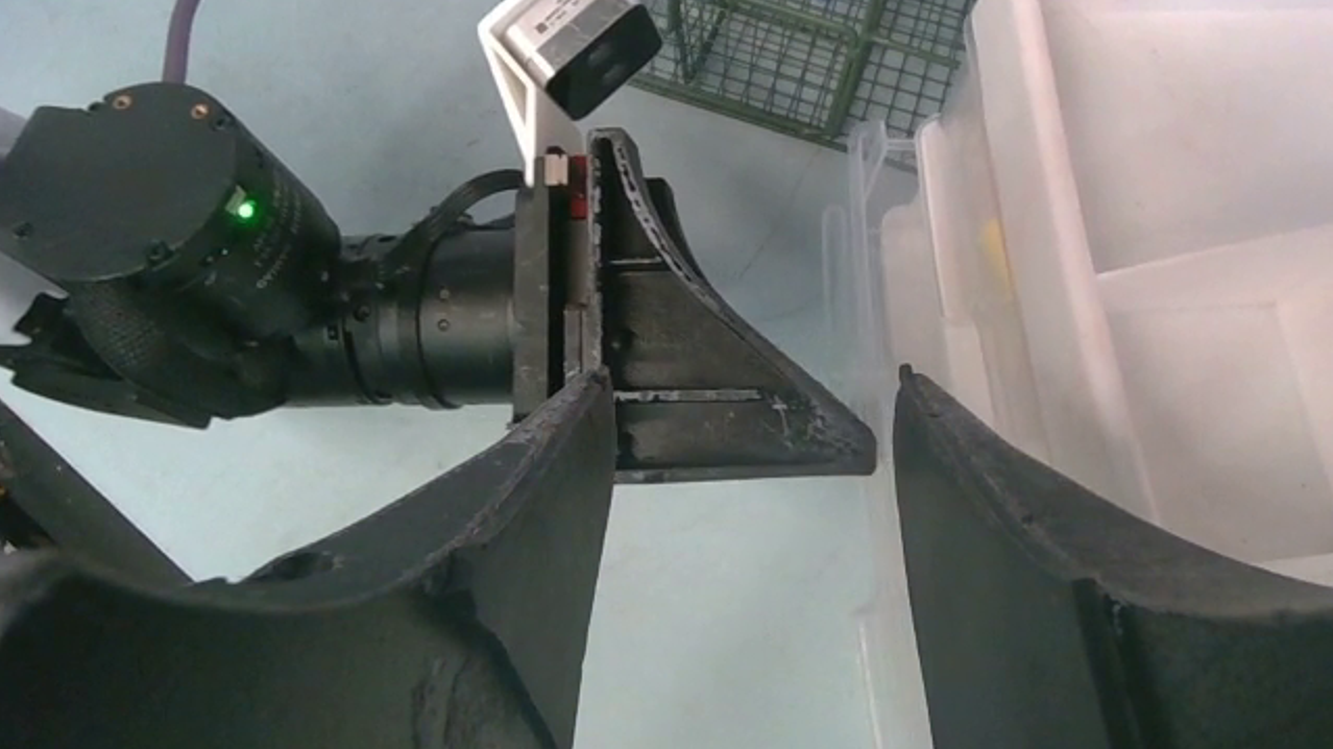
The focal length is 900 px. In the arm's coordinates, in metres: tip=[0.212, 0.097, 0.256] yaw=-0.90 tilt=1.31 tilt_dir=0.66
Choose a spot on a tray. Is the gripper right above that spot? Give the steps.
Tray: pixel (1290, 99)
Going straight down, the gripper lands at: (718, 570)
Error right in the image: about 0.143 m
Error up in the image: about 0.096 m
Image right, in the arm's axes = (cos(yaw), sin(yaw)) = (cos(-0.90), sin(-0.90)) = (0.622, -0.783)
Image up, in the arm's axes = (-sin(yaw), cos(yaw)) = (0.783, 0.622)
Move = error right * image right + error up * image up = 0.143 * (0.622, -0.783) + 0.096 * (0.783, 0.622) = (0.164, -0.052) m
Target = tip + move = (0.212, 0.097) + (0.164, -0.052) = (0.376, 0.045) m
Distance to move = sqrt(0.164^2 + (-0.052)^2) = 0.172 m
Lined up (within 0.02 m)? 0.172 >= 0.02, so no
